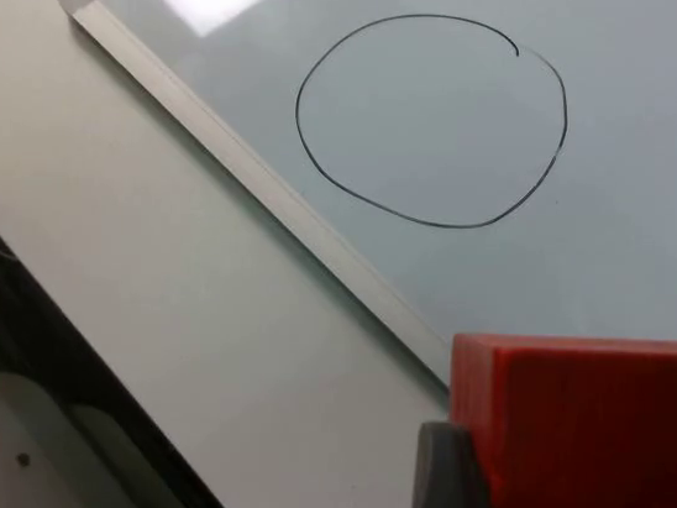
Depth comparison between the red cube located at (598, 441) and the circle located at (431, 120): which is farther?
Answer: The circle, I'd say.
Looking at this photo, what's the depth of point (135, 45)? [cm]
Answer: 42.3 centimetres or so.
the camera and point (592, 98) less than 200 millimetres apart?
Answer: No.
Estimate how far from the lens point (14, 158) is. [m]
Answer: Looks like 0.407 metres.
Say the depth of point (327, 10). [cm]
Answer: That's 42.4 centimetres.
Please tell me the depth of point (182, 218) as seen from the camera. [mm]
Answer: Roughly 389 millimetres from the viewpoint.
